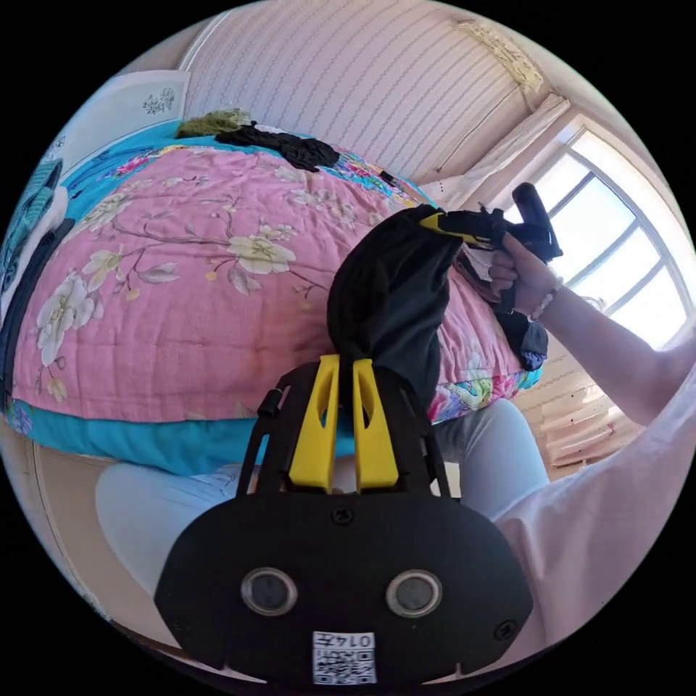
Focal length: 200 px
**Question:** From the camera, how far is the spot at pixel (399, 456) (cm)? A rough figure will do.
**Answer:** 7 centimetres

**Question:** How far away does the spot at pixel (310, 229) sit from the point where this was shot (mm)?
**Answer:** 341 millimetres

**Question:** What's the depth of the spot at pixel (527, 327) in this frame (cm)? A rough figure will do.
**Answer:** 53 centimetres

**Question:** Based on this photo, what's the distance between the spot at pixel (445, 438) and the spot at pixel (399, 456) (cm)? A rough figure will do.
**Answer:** 54 centimetres

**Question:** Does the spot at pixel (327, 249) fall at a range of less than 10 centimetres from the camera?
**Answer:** nope

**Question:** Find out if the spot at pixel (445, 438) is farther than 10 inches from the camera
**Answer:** yep

